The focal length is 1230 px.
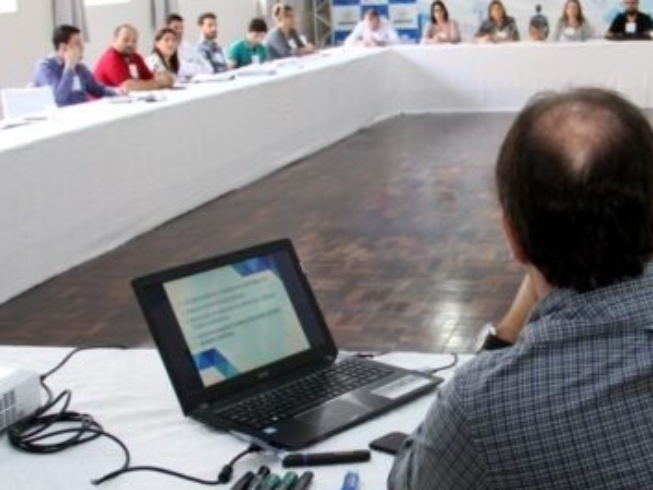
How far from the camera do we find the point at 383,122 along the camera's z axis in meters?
11.0

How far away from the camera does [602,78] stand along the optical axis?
1126 cm

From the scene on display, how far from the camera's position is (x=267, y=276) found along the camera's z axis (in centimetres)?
206

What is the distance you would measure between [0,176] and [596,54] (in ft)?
24.0

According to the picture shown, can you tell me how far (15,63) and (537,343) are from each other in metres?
8.93

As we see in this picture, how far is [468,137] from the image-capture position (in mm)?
9741

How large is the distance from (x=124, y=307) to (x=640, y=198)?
3998 millimetres

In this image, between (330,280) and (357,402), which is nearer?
(357,402)

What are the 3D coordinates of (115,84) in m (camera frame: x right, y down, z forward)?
(-1.38, -1.06, 8.38)

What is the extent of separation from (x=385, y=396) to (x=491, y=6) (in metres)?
11.3

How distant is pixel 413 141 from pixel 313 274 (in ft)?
14.5

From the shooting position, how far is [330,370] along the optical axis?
2057 millimetres

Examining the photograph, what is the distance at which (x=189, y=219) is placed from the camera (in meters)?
6.97

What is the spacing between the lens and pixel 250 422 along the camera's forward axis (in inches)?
73.1

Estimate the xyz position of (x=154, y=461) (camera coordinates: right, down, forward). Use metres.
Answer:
(-0.24, 0.31, 1.79)

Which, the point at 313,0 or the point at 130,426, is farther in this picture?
the point at 313,0

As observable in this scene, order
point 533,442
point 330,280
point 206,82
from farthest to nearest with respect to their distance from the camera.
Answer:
point 206,82 → point 330,280 → point 533,442

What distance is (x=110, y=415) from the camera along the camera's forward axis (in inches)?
77.9

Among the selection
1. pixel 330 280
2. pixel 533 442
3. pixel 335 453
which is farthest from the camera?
pixel 330 280

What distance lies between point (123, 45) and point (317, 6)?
726 centimetres

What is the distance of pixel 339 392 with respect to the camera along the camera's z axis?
77.3 inches

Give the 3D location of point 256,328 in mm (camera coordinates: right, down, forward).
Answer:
(-111, 134, 2018)

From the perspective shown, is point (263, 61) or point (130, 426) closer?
point (130, 426)
